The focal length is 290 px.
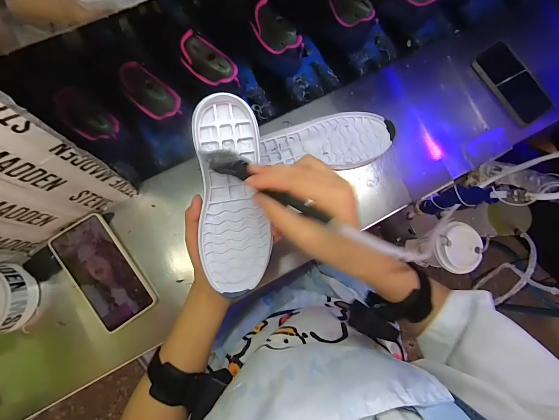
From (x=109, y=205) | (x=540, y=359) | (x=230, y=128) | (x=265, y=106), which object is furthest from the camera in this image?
(x=265, y=106)

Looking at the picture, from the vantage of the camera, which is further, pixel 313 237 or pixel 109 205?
pixel 109 205

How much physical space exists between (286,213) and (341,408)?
0.163 m

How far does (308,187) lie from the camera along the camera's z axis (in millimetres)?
259

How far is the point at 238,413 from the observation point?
271 mm

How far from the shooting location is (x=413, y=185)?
1.643 feet

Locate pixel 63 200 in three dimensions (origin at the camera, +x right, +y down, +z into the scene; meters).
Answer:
(-0.287, -0.013, 0.406)

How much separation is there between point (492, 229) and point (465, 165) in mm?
139

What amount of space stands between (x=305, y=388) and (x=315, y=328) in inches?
5.61

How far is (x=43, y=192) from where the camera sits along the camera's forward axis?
1.223ft

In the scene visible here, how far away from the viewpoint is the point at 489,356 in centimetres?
25.3

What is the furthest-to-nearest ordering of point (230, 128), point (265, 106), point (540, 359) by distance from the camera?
point (265, 106) > point (230, 128) > point (540, 359)

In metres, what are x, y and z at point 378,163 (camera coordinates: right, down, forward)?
(0.172, -0.082, 0.495)

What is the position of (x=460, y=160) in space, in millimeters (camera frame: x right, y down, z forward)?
(333, -91, 518)

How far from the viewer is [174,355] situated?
0.358 meters

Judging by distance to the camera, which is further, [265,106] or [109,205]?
[265,106]

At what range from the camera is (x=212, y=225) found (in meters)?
0.347

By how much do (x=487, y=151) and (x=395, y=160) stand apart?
174 mm

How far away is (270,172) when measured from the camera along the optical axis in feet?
0.881

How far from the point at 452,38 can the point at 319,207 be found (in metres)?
0.568

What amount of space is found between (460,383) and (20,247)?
0.585 metres

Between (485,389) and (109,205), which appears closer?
(485,389)

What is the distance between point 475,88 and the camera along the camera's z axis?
0.529 meters
